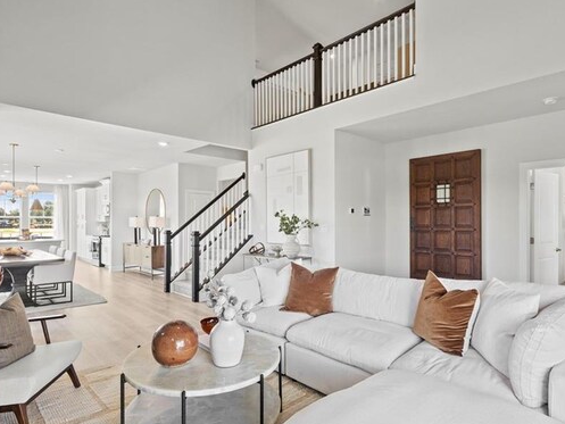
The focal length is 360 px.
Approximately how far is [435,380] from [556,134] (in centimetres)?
407

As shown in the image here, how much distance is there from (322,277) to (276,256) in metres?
2.25

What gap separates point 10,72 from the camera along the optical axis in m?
4.06

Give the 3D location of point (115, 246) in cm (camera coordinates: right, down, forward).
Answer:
(-444, 91, 948)

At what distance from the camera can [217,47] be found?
19.9 feet

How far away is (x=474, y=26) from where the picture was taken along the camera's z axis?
3.71 meters

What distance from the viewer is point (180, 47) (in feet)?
18.3

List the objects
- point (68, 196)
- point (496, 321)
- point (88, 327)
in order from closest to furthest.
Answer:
point (496, 321) < point (88, 327) < point (68, 196)

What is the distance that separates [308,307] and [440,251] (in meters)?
3.15

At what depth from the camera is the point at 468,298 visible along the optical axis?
2348 mm

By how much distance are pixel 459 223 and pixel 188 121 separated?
4442 mm

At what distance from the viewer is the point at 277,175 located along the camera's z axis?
6.05 meters

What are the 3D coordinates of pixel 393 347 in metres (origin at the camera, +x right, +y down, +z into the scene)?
(0.76, 0.92, 2.42)

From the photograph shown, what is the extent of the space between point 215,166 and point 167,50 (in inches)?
148

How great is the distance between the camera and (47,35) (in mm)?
4308

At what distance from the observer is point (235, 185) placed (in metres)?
7.18

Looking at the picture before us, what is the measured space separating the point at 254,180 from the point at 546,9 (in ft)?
14.9

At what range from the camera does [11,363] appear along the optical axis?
234 centimetres

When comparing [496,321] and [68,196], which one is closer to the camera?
[496,321]

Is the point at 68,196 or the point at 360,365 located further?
the point at 68,196

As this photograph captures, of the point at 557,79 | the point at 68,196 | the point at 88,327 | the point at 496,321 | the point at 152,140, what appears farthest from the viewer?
the point at 68,196

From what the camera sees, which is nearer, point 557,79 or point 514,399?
point 514,399

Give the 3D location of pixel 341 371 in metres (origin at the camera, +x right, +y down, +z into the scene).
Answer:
(0.42, 1.13, 2.53)
